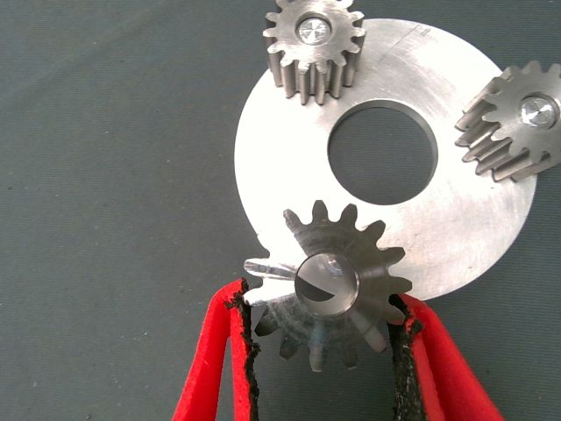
**Estimate, in the real 3D scene, the distance from the point at (184, 244) to the dark mat at (104, 175). Use metres.**
0.053

**Estimate the camera's range to the carrier disc at (456, 219). Use metres.**
0.150

**Depth to the point at (404, 186), please. Use metres.**
0.159

**the depth at the point at (417, 358)? Use metres.**
0.074

**Tell me how far into the scene the dark mat at (104, 175) sits, measured from the camera. Use metres.**
0.166

**is the point at (184, 244) closer than 0.2 m to the camera
Answer yes or no.**
Yes

**Pick the nearer of the point at (267, 280) and the point at (533, 218).**
point at (267, 280)

